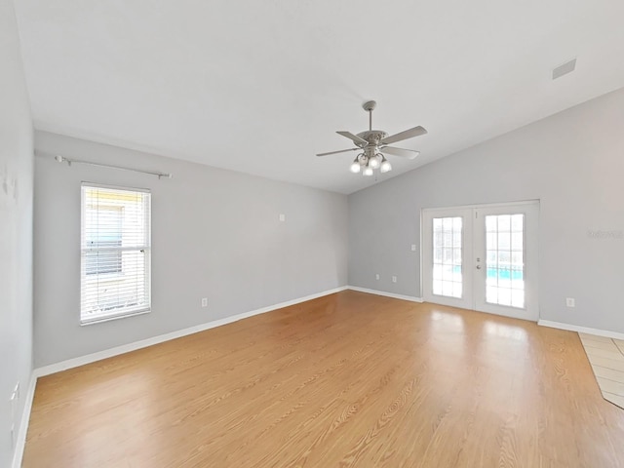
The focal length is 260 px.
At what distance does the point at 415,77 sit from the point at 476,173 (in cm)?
295

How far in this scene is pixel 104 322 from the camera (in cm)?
308

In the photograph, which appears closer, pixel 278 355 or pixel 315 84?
pixel 315 84

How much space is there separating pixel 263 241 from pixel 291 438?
3.36m

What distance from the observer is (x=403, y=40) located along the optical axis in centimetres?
218

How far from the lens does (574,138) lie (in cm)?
393

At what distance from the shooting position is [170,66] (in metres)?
2.11

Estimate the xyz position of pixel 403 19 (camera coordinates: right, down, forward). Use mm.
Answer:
(684, -1612, 1979)

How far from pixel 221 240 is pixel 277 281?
1476 mm

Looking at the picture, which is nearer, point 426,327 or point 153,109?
point 153,109

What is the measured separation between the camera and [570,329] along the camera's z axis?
3.94 meters

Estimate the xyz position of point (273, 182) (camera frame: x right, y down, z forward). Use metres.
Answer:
(-0.74, -0.99, 5.09)

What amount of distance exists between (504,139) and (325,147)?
10.4ft

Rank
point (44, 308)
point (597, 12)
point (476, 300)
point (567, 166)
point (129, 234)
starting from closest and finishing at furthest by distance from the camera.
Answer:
1. point (597, 12)
2. point (44, 308)
3. point (129, 234)
4. point (567, 166)
5. point (476, 300)

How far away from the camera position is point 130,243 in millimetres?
3295

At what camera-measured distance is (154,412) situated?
2178 mm

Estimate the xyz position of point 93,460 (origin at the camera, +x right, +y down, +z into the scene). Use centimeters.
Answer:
(-142, 147, 171)

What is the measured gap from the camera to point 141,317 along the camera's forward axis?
3.38m

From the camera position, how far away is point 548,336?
3.72 meters

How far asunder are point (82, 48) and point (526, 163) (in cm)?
568

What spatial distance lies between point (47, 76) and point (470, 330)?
553cm

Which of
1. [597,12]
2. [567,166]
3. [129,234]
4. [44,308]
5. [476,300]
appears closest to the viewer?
[597,12]
